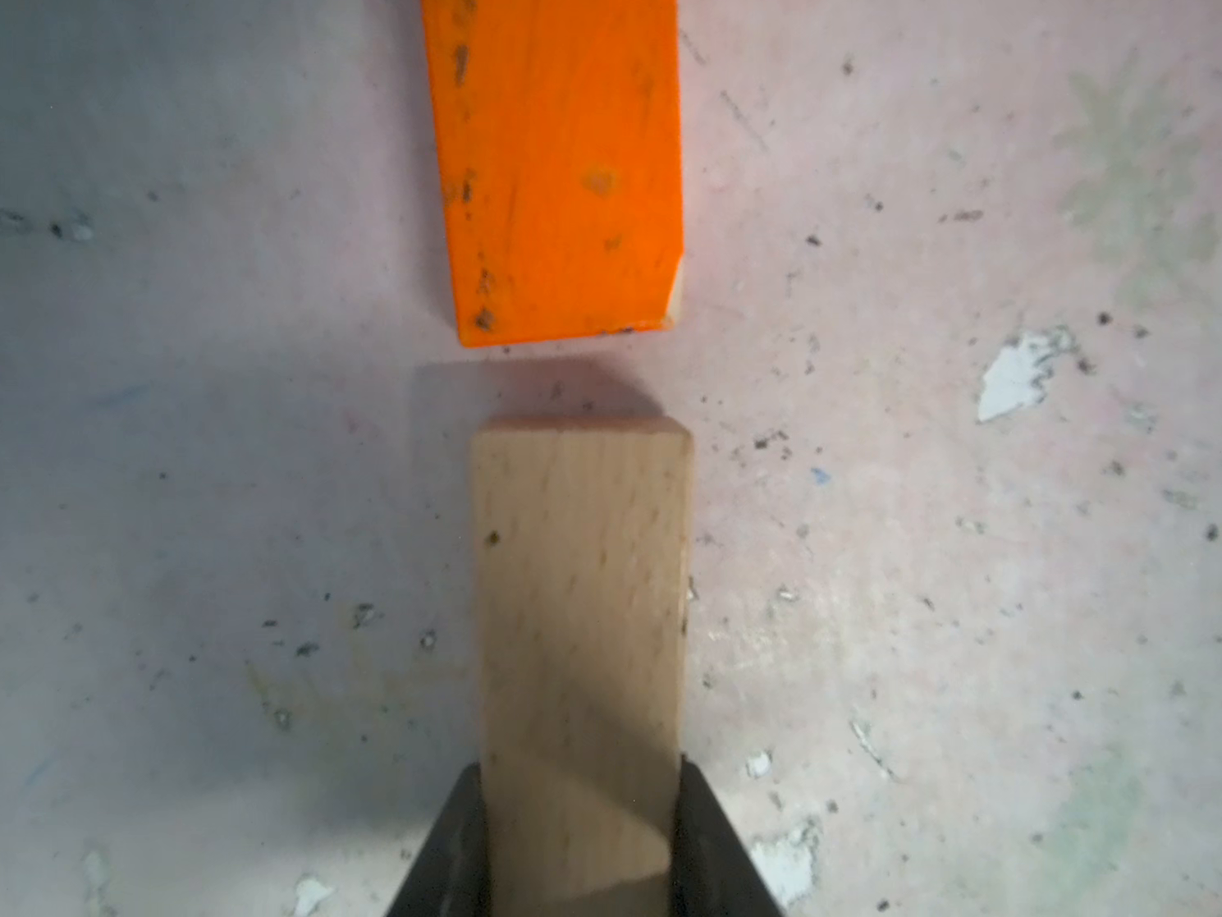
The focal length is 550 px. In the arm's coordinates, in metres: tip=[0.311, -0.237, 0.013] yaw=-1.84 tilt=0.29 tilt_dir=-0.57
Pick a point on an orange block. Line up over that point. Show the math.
Orange block: at (549, 11)
Where the gripper would land: (579, 769)
Error right in the image ≈ -0.005 m
Error up in the image ≈ 0.100 m
Image right, in the arm's axes = (cos(yaw), sin(yaw)) = (cos(-1.84), sin(-1.84)) = (-0.266, -0.964)
Image up, in the arm's axes = (-sin(yaw), cos(yaw)) = (0.964, -0.266)
Move = error right * image right + error up * image up = -0.005 * (-0.266, -0.964) + 0.100 * (0.964, -0.266) = (0.098, -0.022) m
Goal = tip + move = (0.311, -0.237) + (0.098, -0.022) = (0.409, -0.259) m
Distance to move = sqrt(0.098^2 + (-0.022)^2) = 0.100 m
Lined up to begin with (within 0.02 m)? 0.100 >= 0.02, so no
